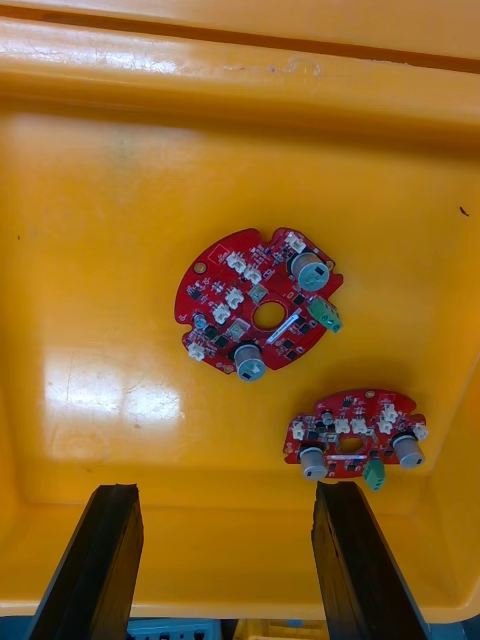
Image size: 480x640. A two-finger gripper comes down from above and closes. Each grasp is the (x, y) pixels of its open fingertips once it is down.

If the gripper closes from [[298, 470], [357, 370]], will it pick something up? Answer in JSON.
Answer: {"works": true}

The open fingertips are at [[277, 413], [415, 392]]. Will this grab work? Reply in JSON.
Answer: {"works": true}

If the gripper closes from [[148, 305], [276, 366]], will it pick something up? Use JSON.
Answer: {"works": true}

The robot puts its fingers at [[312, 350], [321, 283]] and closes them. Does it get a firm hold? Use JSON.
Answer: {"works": false, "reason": "finger_hits_object"}

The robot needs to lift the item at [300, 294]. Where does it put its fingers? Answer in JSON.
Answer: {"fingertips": [[236, 212], [344, 324]]}

